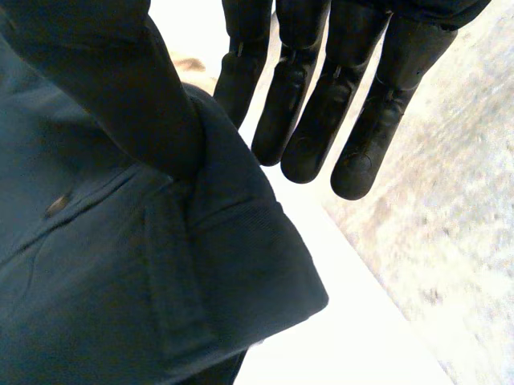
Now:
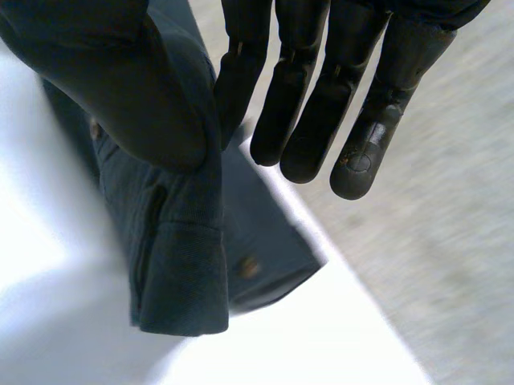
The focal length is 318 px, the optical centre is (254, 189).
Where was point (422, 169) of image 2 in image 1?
[510, 242]
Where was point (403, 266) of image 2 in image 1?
[499, 357]
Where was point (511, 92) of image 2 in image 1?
out of view
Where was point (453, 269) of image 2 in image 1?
out of view
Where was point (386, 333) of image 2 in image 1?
out of view
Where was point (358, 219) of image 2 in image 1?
[435, 295]
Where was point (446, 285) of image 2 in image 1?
out of view
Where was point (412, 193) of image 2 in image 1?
[500, 269]
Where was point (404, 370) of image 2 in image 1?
out of view
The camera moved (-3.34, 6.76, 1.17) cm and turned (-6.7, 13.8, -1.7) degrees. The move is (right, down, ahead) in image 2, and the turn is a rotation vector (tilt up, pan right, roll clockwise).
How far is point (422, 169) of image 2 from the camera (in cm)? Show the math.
Same point in image 1: (510, 242)
Lens distortion: small
With the camera's turn undone = (510, 242) rotated by (6.7, -13.8, 1.7) degrees = (399, 205)
Shift in y = 205 - 169 = 36 px
Pixels from centre = 205 - 189 = 16 px
Depth = (focal length * move down - pixels from centre * move ahead) / shift = (318 * 6.76 - 16 * 1.17) / 36 = (2149.68 - 18.72) / 36 = 2130.96 / 36 = 59.2 cm
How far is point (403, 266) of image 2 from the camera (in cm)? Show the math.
Same point in image 1: (499, 357)
Lens distortion: small
With the camera's turn undone = (499, 357) rotated by (6.7, -13.8, 1.7) degrees = (383, 299)
Shift in y = 299 - 266 = 33 px
Pixels from centre = 299 - 189 = 110 px
Depth = (focal length * move down - pixels from centre * move ahead) / shift = (318 * 6.76 - 110 * 1.17) / 33 = (2149.68 - 128.7) / 33 = 2020.98 / 33 = 61.2 cm
